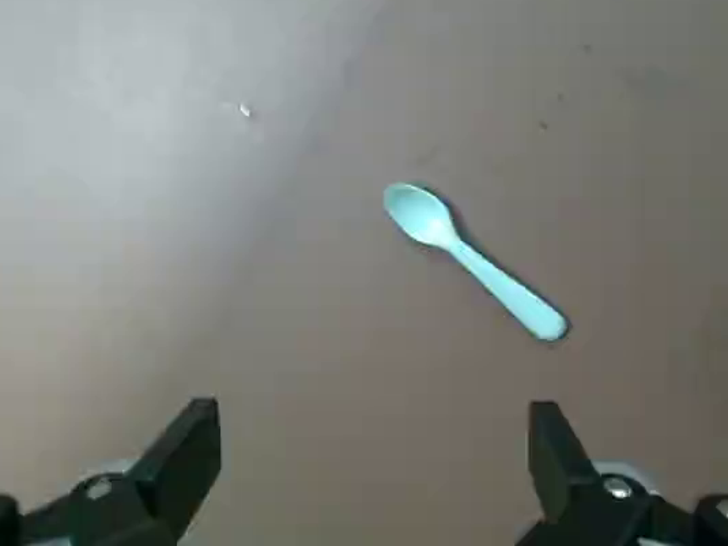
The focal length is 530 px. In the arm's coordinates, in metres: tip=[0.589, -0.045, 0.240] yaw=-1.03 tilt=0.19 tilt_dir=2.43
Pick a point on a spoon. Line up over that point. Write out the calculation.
Spoon: pixel (415, 211)
Going straight down, the gripper lands at: (453, 240)
Offset right in the image ≈ -0.028 m
Offset up in the image ≈ 0.021 m
Image right, in the arm's axes = (cos(yaw), sin(yaw)) = (cos(-1.03), sin(-1.03)) = (0.515, -0.857)
Image up, in the arm's axes = (-sin(yaw), cos(yaw)) = (0.857, 0.515)
Move = offset right × image right + offset up × image up = -0.028 × (0.515, -0.857) + 0.021 × (0.857, 0.515) = (0.004, 0.035) m
Goal = tip + move = (0.589, -0.045) + (0.004, 0.035) = (0.593, -0.010) m
Distance to move = √(0.004² + 0.035²) = 0.035 m
Lined up before the move (within 0.02 m)? 0.035 ≥ 0.02, so no
